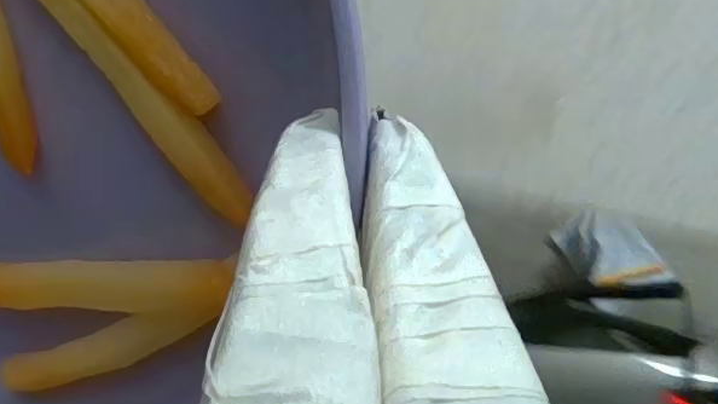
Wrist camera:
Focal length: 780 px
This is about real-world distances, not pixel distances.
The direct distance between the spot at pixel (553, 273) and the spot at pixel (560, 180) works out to 34 mm.
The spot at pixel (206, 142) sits 163 mm from the camera.
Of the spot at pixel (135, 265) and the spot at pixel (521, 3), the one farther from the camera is the spot at pixel (521, 3).
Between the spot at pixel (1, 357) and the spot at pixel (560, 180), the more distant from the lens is the spot at pixel (560, 180).
